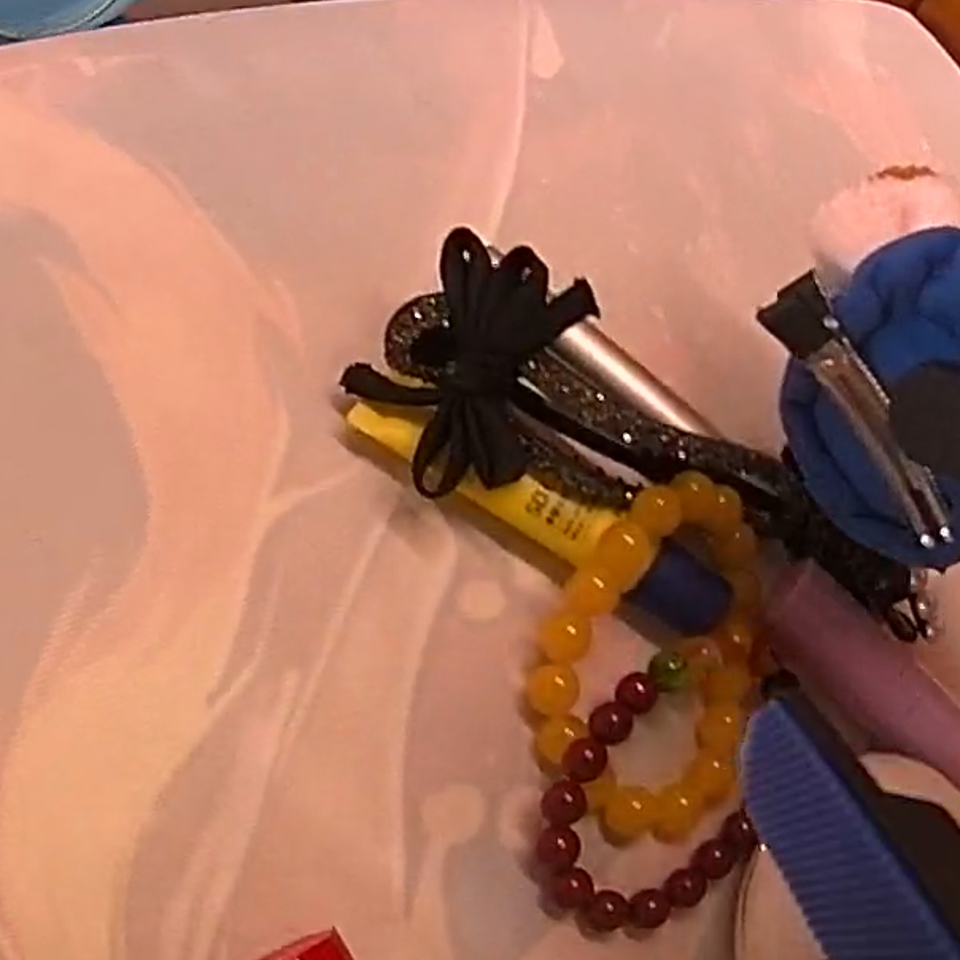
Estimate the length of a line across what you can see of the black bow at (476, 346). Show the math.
Real size ~ 5.5 cm
Edge pixels: (412, 462), (530, 250)
Size in the image = sqrt((530 - 412)**2 + (462 - 250)**2) = 243 px
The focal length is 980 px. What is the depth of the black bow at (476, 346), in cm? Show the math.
Depth = focal length * real size / size in the image = 980 * 5.5 / 243 = 22.2 cm
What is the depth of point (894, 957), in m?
0.07
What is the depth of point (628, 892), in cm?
19.7
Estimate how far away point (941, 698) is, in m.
0.20
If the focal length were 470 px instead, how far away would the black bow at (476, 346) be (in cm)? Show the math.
Depth = focal length * real size / size in the image = 470 * 5.5 / 243 = 10.6 cm
